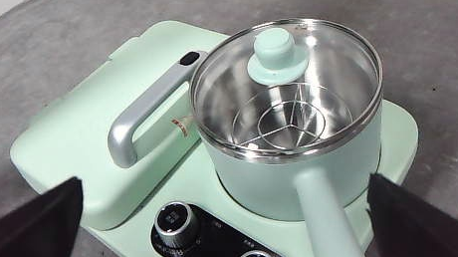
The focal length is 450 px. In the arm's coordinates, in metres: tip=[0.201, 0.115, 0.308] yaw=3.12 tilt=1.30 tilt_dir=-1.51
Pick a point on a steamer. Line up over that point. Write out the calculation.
Steamer: pixel (287, 104)
Where the gripper would land: below the image
Gap right in the image ≈ 0.013 m
Gap up in the image ≈ 0.215 m
Image right, in the arm's axes = (cos(yaw), sin(yaw)) = (cos(3.12), sin(3.12)) = (-1.000, 0.022)
Image up, in the arm's axes = (-sin(yaw), cos(yaw)) = (-0.022, -1.000)
Move = gap right × image right + gap up × image up = 0.013 × (-1.000, 0.022) + 0.215 × (-0.022, -1.000) = (-0.018, -0.215) m
New position = tip + move = (0.201, 0.115) + (-0.018, -0.215) = (0.183, -0.100) m
Length of the move = √((-0.018)² + (-0.215)²) = 0.216 m
Lined up before moving (within 0.02 m)? 0.216 ≥ 0.02, so no
